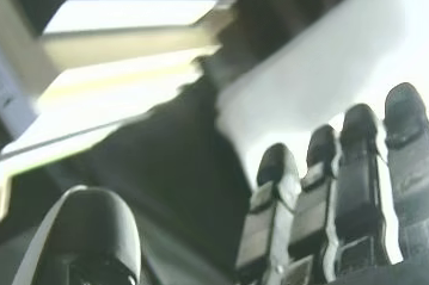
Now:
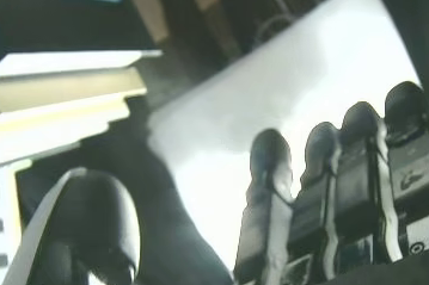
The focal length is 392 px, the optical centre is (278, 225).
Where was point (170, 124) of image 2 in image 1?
[237, 104]
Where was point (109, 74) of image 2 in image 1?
[175, 31]
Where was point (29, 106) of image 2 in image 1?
[92, 65]
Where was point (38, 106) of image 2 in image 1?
[102, 65]
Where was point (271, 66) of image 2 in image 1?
[344, 30]
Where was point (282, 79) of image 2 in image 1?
[356, 44]
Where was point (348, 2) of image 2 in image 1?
out of view
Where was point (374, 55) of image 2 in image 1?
out of view
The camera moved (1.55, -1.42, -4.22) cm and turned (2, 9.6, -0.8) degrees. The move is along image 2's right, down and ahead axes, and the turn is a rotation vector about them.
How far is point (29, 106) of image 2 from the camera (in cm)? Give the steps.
Match in image 1: (92, 65)
Lens distortion: small
Without the rotation = (92, 65) rotated by (-2, -9.6, 0.8) degrees = (10, 62)
Disparity in y = 62 - 106 = -44 px
Pixels from centre = 62 - 225 = -163 px
Depth = (focal length * move down - pixels from centre * move ahead) / disparity = (392 * (-1.42) - (-163) * (-4.22)) / (-44) = (-556.64 - 687.86) / (-44) = -1244.5 / (-44) = 28.3 cm
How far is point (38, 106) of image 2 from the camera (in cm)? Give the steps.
Match in image 1: (102, 65)
Lens distortion: small
Without the rotation = (102, 65) rotated by (-2, -9.6, 0.8) degrees = (22, 63)
Disparity in y = 63 - 106 = -43 px
Pixels from centre = 63 - 225 = -162 px
Depth = (focal length * move down - pixels from centre * move ahead) / disparity = (392 * (-1.42) - (-162) * (-4.22)) / (-43) = (-556.64 - 683.64) / (-43) = -1240.28 / (-43) = 28.8 cm
